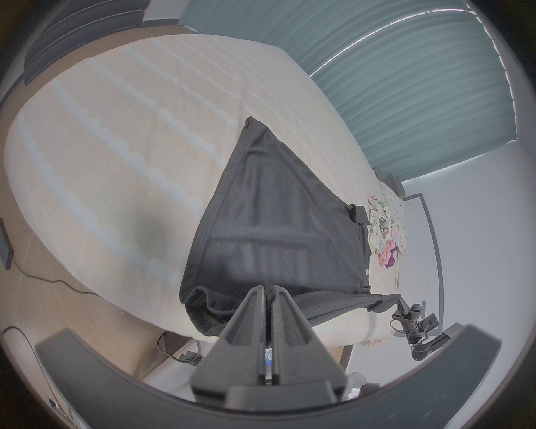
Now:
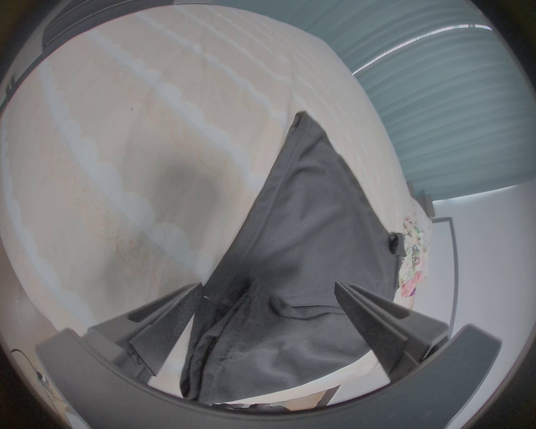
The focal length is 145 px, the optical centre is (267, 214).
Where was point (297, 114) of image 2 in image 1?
[247, 119]
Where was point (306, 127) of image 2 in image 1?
[253, 126]
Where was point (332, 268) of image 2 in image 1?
[284, 217]
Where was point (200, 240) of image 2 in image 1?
[191, 191]
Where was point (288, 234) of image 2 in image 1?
[244, 191]
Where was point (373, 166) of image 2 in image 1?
[323, 151]
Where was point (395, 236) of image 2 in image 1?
[353, 206]
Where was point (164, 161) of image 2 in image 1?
[168, 152]
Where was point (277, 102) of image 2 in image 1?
[232, 113]
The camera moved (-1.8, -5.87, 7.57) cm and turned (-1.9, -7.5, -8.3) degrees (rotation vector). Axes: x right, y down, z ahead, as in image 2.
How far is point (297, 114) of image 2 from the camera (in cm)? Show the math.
In image 1: (247, 119)
Lens distortion: too large to triangulate
Estimated depth ≈ 16.0 cm
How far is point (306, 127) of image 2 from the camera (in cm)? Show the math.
In image 1: (253, 126)
Lens distortion: too large to triangulate
Estimated depth ≈ 15.4 cm
